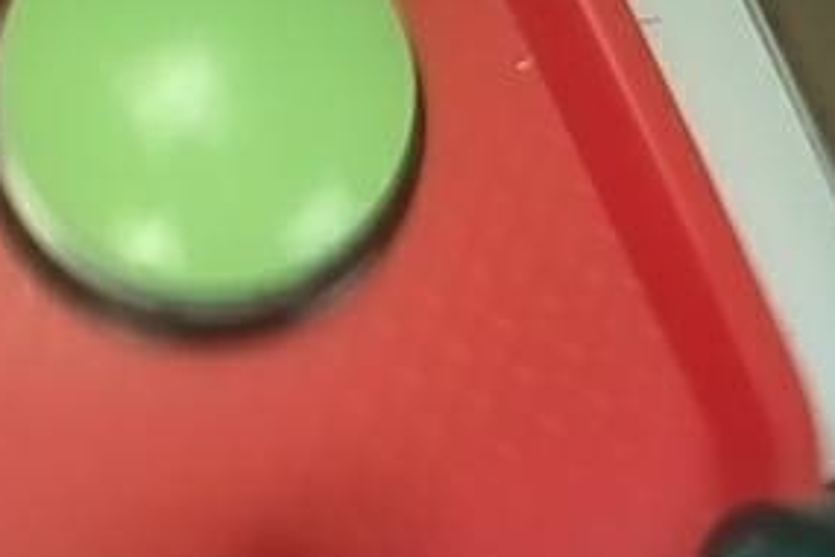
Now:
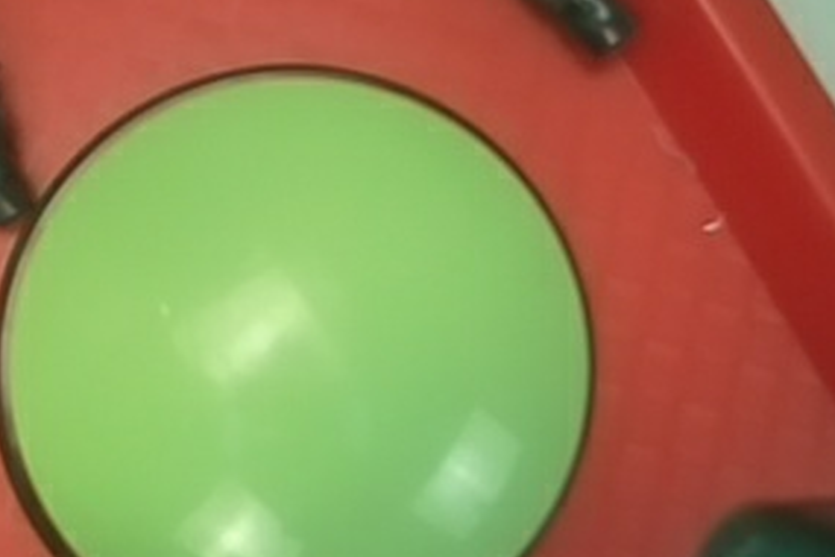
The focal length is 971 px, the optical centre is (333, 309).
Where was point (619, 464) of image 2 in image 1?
[439, 232]
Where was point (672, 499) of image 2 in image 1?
[476, 263]
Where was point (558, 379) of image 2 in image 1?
[393, 116]
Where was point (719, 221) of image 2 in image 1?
[529, 61]
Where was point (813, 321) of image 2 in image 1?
[590, 142]
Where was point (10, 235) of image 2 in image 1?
out of view
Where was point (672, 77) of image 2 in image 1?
out of view
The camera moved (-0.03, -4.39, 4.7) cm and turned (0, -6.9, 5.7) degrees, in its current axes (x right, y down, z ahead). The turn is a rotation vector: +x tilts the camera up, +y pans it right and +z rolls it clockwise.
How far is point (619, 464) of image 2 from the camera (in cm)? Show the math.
In image 1: (439, 232)
Lens distortion: small
Without the rotation = (439, 232) rotated by (0, 6.9, -5.7) degrees = (551, 214)
Parallax in y = 214 - 464 = -250 px
Pixels from centre = 214 - 309 = -95 px
Depth = (focal length * move down - pixels from centre * move ahead) / parallax = (971 * (-4.39) - (-95) * 4.7) / (-250) = (-4262.69 - (-446.5)) / (-250) = -3816.19 / (-250) = 15.3 cm
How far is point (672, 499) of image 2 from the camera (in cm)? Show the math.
In image 1: (476, 263)
Lens distortion: small
Without the rotation = (476, 263) rotated by (0, 6.9, -5.7) degrees = (593, 242)
Parallax in y = 242 - 499 = -257 px
Pixels from centre = 242 - 309 = -67 px
Depth = (focal length * move down - pixels from centre * move ahead) / parallax = (971 * (-4.39) - (-67) * 4.7) / (-257) = (-4262.69 - (-314.9)) / (-257) = -3947.79 / (-257) = 15.4 cm
